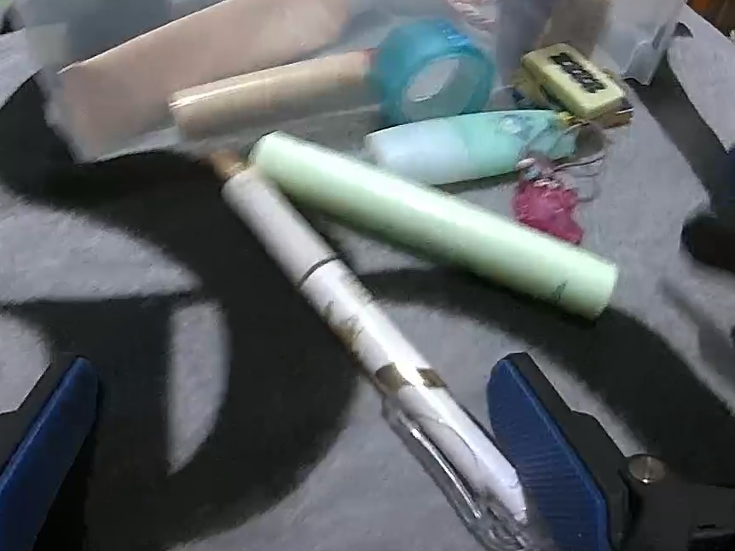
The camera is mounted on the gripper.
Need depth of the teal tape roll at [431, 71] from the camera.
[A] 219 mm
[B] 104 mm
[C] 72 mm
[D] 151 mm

D

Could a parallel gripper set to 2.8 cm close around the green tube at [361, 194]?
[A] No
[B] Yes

B

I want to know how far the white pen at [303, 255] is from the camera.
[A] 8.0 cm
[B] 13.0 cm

B

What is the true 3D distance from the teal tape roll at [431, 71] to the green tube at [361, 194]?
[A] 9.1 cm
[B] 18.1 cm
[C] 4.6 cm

C

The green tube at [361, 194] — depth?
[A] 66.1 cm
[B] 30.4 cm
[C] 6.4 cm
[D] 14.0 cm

D

